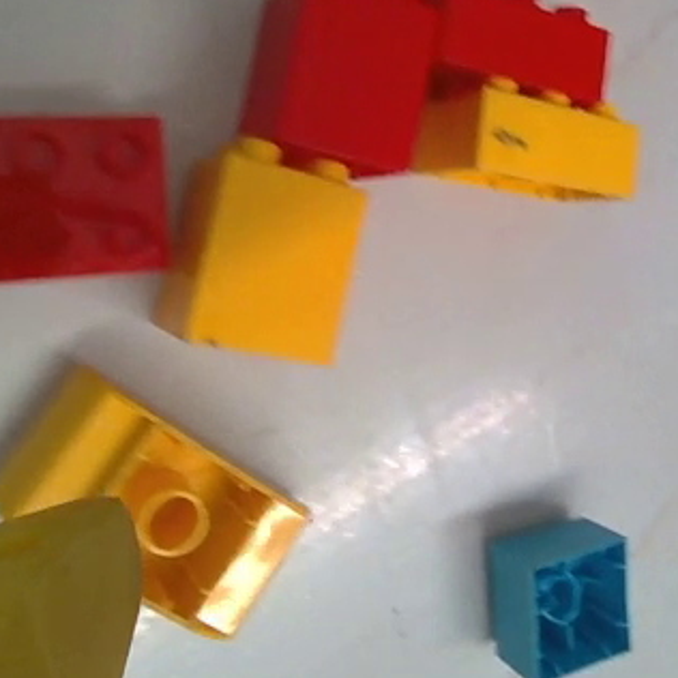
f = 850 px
**Question:** Turn the picture a full 360 degrees. Is the blue lego at [556, 576] now to the right or left of the yellow lego at [213, 528]?
(1) right
(2) left
**Answer:** (1) right

**Question:** Going sideways from the right border of the picture to the blue lego at [556, 576], would the path cross the yellow brick at [260, 275]'s horizontal position?
(1) yes
(2) no
**Answer:** (2) no

